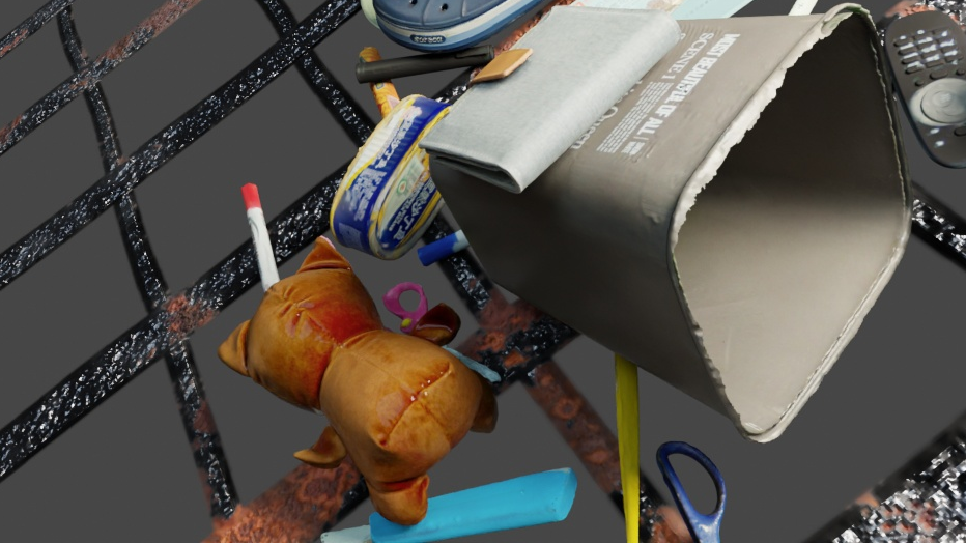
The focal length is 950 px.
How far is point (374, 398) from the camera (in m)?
0.594
